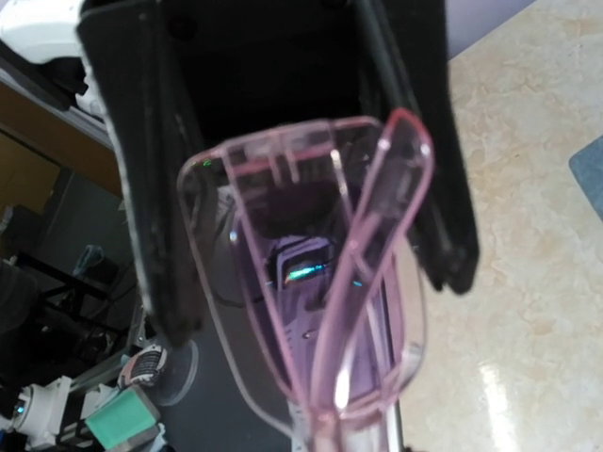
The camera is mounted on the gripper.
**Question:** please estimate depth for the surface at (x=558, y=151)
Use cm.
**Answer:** Around 41.2 cm.

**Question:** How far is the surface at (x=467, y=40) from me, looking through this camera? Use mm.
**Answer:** The depth is 618 mm.

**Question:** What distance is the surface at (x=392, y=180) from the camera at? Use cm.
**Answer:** It's about 8.3 cm away.

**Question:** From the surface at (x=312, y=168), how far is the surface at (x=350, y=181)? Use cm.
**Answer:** The distance is about 0.8 cm.

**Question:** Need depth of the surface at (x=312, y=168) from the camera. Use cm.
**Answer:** Looks like 8.8 cm.

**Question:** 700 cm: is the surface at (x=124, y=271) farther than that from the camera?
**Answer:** no

